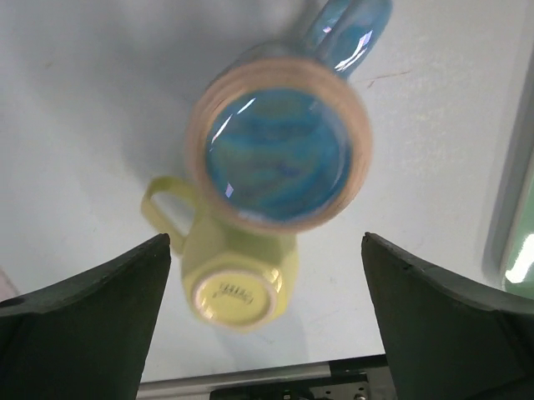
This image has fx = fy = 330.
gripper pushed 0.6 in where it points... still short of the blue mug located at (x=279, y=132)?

Yes.

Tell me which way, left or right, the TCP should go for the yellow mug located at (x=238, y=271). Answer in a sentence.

The yellow mug located at (x=238, y=271) lies to the gripper's left.

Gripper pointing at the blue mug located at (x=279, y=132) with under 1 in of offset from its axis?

No.

